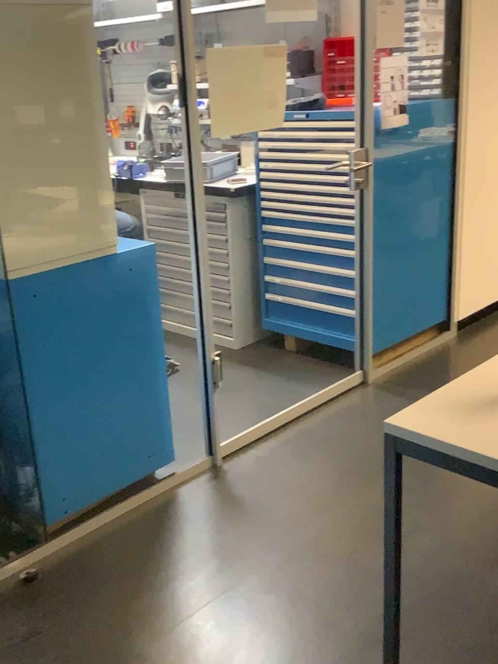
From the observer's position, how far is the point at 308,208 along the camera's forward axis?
3831 mm

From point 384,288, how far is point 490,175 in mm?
1066

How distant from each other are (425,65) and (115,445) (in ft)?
7.54

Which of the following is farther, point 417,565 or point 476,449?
point 417,565

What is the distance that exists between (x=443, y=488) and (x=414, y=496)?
4.4 inches

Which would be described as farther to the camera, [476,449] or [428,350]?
[428,350]

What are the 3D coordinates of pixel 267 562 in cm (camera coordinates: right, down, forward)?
(6, 72, 244)

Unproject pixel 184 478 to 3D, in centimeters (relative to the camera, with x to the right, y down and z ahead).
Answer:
(-25, 56, 294)

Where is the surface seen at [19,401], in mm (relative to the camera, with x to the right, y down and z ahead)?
(-743, 226, 2486)

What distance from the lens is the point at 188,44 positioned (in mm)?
2585

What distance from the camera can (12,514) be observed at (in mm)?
2618

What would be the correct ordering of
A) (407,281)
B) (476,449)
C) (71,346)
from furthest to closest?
1. (407,281)
2. (71,346)
3. (476,449)

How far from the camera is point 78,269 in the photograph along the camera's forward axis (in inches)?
97.0

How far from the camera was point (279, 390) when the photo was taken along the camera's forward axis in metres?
3.70

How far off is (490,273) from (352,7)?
168 cm

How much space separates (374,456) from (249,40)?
7.36 feet

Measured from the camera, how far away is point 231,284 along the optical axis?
422 centimetres

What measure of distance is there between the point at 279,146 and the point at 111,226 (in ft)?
5.12

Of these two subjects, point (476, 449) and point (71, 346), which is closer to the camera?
point (476, 449)

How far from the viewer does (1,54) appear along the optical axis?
6.96 ft

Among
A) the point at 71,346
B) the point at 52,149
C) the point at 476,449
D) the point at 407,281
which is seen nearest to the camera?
the point at 476,449

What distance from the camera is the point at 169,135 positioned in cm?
447

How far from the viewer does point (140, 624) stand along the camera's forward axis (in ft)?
7.16
